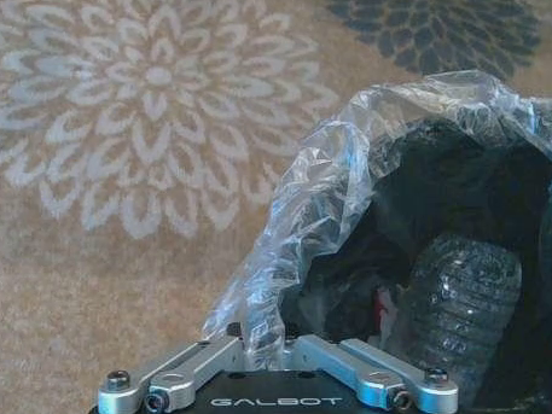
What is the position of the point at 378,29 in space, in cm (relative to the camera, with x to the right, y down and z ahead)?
(15.1, -26.4, 72.9)

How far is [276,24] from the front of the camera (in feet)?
2.234

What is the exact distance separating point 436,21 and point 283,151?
38.9 centimetres

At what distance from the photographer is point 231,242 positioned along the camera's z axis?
0.490m

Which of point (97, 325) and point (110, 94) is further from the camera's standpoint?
point (110, 94)

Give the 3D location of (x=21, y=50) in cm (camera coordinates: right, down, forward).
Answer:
(-30.6, -18.9, 55.1)

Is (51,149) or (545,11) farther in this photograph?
(545,11)

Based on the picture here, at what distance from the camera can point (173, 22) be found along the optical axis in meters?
0.636

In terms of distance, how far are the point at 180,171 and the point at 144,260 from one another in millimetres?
112

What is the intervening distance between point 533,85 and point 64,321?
0.721 meters

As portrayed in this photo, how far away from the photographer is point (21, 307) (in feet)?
1.329

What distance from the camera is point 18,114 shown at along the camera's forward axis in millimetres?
506

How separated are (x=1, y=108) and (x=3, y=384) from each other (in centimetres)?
30.0

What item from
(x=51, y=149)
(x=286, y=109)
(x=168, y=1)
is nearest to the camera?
(x=51, y=149)

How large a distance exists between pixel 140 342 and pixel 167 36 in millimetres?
401

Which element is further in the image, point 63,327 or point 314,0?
point 314,0

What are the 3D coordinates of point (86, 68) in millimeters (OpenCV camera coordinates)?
(-229, -168, 561)

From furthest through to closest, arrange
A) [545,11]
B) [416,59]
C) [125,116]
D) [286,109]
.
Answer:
[545,11]
[416,59]
[286,109]
[125,116]

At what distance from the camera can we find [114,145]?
515 millimetres

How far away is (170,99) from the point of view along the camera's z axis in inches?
22.33

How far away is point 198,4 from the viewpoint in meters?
0.666

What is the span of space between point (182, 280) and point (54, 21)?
0.386 metres

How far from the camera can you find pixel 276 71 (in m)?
0.633
